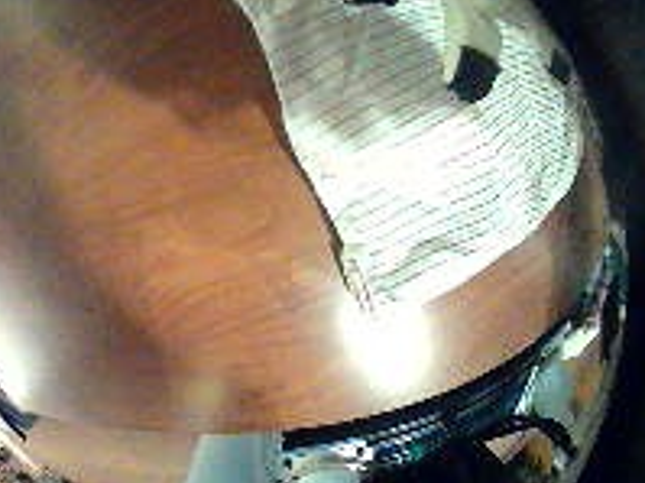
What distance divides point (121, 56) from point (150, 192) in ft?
0.295

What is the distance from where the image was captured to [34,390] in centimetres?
12.4

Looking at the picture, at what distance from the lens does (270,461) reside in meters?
0.692

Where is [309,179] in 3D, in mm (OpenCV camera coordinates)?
(-6, -33, 135)

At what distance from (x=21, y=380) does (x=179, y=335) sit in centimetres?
32.1

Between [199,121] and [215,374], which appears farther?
[215,374]

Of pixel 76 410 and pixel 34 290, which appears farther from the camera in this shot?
pixel 76 410

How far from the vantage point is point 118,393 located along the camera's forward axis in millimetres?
149

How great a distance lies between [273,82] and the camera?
0.116 metres

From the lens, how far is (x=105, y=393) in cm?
14.6

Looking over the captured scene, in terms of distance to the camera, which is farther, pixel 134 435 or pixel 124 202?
pixel 134 435

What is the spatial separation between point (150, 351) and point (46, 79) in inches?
9.01

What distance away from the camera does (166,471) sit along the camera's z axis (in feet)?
4.110

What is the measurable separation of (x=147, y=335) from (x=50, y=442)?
3777mm

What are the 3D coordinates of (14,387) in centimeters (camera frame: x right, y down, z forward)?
(-43.3, 23.0, 11.3)

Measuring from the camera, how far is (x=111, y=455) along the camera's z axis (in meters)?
1.122

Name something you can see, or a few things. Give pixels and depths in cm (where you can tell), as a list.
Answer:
- wooden table (98, 199): 10.7 cm
- striped garment (422, 118)

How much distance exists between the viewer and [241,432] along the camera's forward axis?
0.185m
